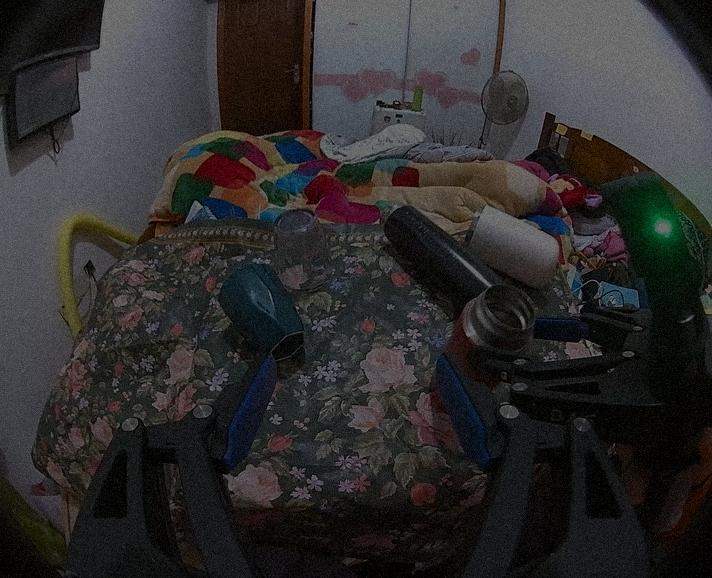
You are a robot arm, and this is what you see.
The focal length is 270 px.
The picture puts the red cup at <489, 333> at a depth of 16 cm.
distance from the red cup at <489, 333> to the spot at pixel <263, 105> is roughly 279 cm
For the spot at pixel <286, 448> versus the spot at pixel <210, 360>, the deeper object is the spot at pixel <210, 360>.
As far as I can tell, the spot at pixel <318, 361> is 27 cm from the camera.
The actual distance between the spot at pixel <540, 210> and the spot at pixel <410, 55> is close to 169 cm.
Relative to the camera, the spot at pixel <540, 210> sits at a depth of 68 cm.
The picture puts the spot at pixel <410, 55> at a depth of 147 cm.
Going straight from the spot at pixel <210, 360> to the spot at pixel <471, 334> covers 26 cm.
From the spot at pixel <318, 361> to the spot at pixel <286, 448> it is 10 cm.
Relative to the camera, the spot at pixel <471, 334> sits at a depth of 17 cm.
